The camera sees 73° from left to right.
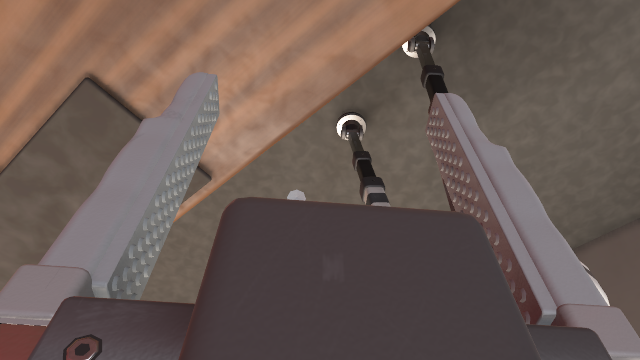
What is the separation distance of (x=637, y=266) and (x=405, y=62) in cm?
110.0

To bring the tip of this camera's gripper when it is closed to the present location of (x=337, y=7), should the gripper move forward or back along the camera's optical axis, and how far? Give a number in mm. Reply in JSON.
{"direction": "forward", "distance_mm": 263}

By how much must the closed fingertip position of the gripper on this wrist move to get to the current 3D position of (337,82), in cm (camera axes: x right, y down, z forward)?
(1.7, -7.8, 30.9)

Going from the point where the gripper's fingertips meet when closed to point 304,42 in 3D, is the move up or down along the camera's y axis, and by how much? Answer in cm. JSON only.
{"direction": "up", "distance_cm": 11.4}

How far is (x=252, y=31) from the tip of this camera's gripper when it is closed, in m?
0.312

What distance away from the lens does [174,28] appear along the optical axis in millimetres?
442

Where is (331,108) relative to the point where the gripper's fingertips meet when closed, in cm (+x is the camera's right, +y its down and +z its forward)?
(3.4, -19.5, 118.8)

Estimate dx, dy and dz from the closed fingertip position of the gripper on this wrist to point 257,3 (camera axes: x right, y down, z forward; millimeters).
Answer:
(-64, -145, 261)

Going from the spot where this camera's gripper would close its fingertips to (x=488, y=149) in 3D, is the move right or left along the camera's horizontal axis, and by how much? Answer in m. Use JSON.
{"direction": "right", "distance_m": 0.048}

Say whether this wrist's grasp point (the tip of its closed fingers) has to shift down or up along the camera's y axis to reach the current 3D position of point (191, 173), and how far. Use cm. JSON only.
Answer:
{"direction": "down", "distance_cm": 2.7}

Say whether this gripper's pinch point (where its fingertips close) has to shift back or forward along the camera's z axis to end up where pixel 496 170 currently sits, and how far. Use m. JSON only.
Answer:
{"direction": "back", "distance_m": 0.047}

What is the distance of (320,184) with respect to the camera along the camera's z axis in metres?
1.529

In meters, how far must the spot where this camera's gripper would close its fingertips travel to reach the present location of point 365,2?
0.301

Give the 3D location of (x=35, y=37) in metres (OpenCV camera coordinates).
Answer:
(-0.296, -0.148, 0.449)

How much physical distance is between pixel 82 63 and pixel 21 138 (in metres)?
0.140

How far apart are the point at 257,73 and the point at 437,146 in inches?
13.77

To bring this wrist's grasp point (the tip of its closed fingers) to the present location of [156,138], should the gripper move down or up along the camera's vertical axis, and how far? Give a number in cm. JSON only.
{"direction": "down", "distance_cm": 1.8}

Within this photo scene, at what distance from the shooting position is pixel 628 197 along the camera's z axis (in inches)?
61.08

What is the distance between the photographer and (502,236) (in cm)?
10.0

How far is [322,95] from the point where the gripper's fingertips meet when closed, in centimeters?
32.5
